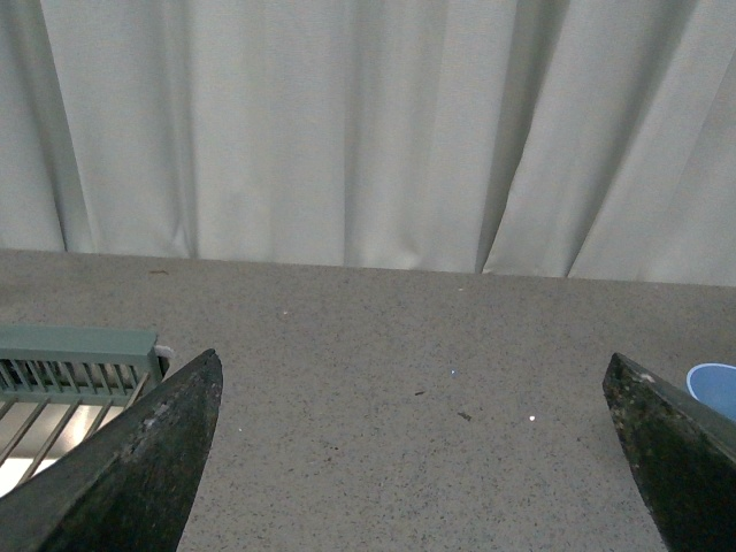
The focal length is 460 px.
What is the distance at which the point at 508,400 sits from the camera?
0.462 m

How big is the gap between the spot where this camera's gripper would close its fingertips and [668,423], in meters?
0.048

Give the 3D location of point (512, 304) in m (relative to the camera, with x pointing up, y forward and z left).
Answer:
(-0.028, 0.601, -0.190)

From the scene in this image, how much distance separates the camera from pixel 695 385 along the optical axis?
365 millimetres

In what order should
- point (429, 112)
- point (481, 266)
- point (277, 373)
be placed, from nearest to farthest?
1. point (277, 373)
2. point (429, 112)
3. point (481, 266)

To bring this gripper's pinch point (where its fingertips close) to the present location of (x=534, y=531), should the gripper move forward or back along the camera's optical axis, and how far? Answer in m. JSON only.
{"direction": "forward", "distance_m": 0.250}

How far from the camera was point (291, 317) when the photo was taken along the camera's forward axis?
550 millimetres

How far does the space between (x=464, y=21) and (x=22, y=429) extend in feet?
1.969

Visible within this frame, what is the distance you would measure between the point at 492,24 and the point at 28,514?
0.551 meters

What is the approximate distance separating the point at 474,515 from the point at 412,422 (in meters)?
0.098

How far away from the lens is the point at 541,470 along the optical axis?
39.7 centimetres

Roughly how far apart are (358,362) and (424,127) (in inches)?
11.38

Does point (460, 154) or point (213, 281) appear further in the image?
point (213, 281)

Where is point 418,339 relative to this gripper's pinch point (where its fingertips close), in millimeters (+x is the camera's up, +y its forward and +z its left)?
(-47, 429, -48)

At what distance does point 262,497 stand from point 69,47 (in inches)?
20.25

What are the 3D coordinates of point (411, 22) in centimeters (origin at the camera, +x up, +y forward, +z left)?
(28.1, 49.2, -4.7)

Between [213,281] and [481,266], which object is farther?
[481,266]

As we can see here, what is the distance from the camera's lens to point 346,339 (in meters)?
0.524

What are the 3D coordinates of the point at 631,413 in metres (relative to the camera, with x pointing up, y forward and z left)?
(-0.026, 0.089, -0.052)

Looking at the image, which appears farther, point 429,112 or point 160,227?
point 160,227

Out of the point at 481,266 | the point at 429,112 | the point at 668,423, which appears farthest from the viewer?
the point at 481,266

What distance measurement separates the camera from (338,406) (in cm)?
44.3

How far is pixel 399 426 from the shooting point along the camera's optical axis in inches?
16.83

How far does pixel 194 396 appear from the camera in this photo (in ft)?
0.276

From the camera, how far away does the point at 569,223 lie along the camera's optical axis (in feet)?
2.027

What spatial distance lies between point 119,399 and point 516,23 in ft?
1.887

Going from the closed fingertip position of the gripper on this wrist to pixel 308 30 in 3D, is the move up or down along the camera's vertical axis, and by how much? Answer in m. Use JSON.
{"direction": "up", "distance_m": 0.289}
